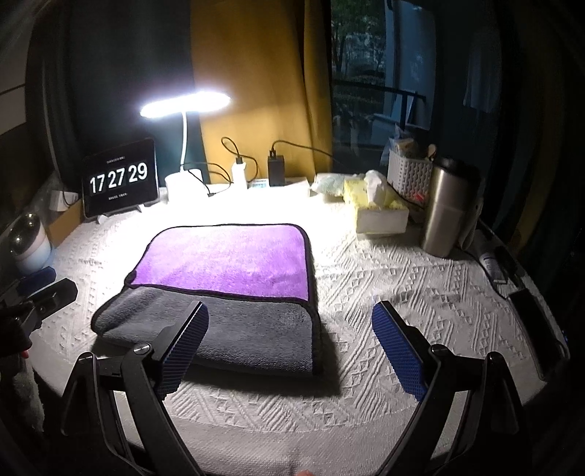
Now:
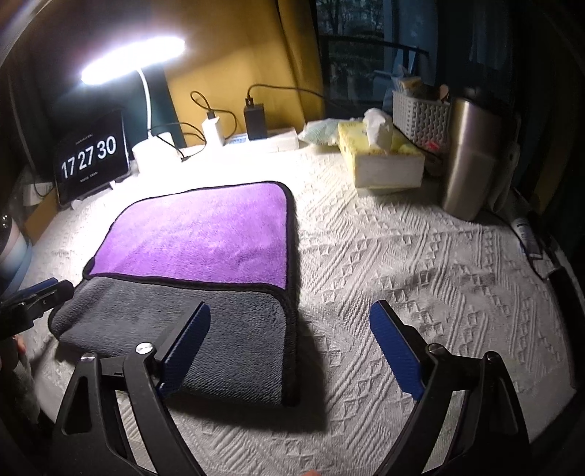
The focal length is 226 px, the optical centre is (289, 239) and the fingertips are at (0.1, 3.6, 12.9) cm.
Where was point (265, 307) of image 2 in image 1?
[296, 313]
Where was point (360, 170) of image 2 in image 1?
[360, 221]
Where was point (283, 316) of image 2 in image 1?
[309, 318]
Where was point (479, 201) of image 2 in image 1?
[450, 242]
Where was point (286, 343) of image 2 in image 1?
[313, 334]
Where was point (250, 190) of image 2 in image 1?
[274, 230]
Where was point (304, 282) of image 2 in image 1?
[320, 298]
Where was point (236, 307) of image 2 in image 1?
[274, 312]
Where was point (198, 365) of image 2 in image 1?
[251, 349]
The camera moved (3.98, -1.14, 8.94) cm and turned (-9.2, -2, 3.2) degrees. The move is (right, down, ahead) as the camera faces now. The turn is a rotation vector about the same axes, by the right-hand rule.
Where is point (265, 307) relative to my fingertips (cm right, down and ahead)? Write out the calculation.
Match in image 1: (296, 313)
Lens distortion: small
Without the rotation = (296, 313) rotated by (9.2, 2, -3.2) degrees = (306, 274)
Shift in x = 306 - 265 = 41 px
Pixels from centre = 306 - 289 = 17 px
Depth = (focal length · move right - pixels from centre · move ahead) / shift = (226 · 3.98 - 17 · 8.94) / 41 = (899.48 - 151.98) / 41 = 747.5 / 41 = 18.2 cm
Right of the camera ≈ -2.0 cm
Down from the camera ≈ 5.7 cm
From the fingertips = (right, down, depth) - fingertips = (-2.0, 5.7, 18.2) - (0.1, 3.6, 12.9) = (-2.1, 2.1, 5.3) cm
Would closing now pinch that exact spot? no
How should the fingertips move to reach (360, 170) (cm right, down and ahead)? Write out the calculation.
Match in image 1: (360, 221)
Lens distortion: small
Without the rotation = (360, 221) rotated by (9.2, 2, -3.2) degrees = (369, 179)
Shift in x = 369 - 360 = 9 px, too small to triangulate
Depth by eye ≈ 24.6 cm
Right of the camera ≈ 8.2 cm
Down from the camera ≈ -8.0 cm
From the fingertips = (right, down, depth) - fingertips = (8.2, -8.0, 24.6) - (0.1, 3.6, 12.9) = (8.1, -11.6, 11.7) cm
Would closing now pinch that exact spot? no
